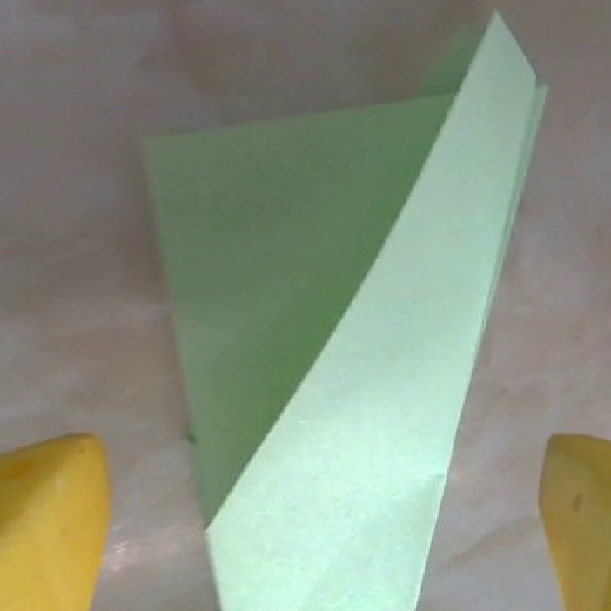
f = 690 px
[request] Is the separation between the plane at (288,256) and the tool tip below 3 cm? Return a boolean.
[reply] False
